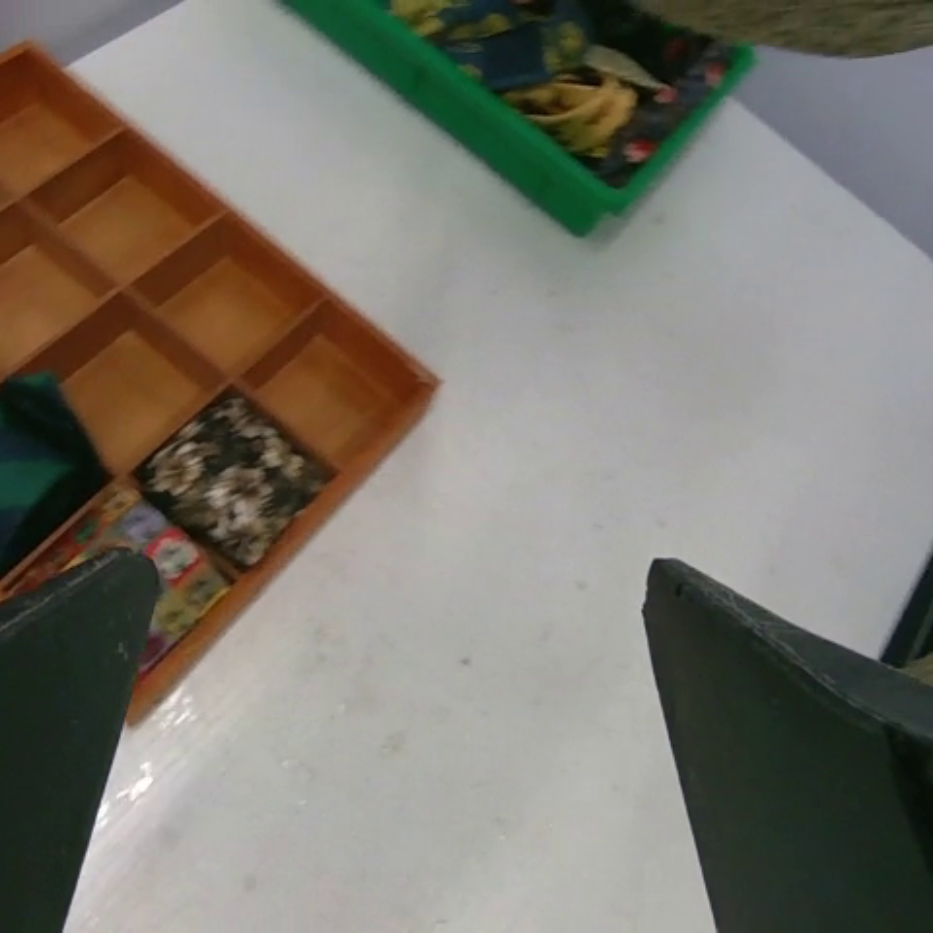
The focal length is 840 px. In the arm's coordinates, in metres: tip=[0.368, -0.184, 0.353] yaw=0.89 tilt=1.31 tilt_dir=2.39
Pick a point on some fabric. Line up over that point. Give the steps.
Fabric: at (230, 477)
Where the gripper would land: (254, 757)
Gap right in the picture ≈ -0.029 m
Gap up in the picture ≈ 0.131 m
Picture right, in the arm's axes = (cos(yaw), sin(yaw)) = (cos(0.89), sin(0.89)) = (0.629, 0.777)
Picture up, in the arm's axes = (-sin(yaw), cos(yaw)) = (-0.777, 0.629)
Move = gap right × picture right + gap up × picture up = -0.029 × (0.629, 0.777) + 0.131 × (-0.777, 0.629) = (-0.120, 0.060) m
New position = tip + move = (0.368, -0.184) + (-0.120, 0.060) = (0.248, -0.124) m
Length of the move = √((-0.120)² + 0.060²) = 0.134 m
Lined up before moving (within 0.02 m)? 0.134 ≥ 0.02, so no
